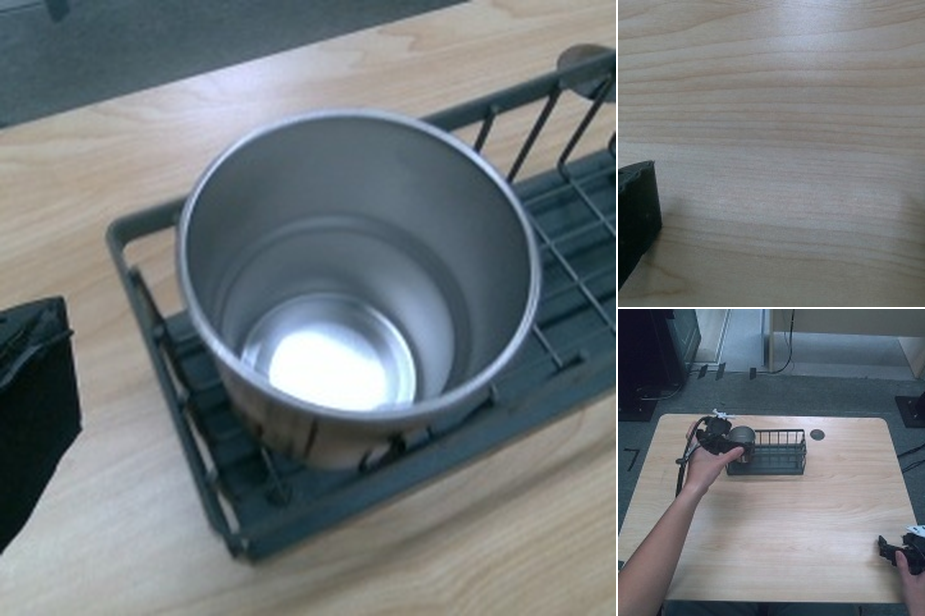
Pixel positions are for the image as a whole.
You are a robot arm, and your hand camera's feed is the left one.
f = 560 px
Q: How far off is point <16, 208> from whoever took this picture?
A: 0.278m
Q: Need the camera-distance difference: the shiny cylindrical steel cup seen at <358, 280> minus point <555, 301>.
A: -0.066m
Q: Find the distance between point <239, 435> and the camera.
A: 0.207m
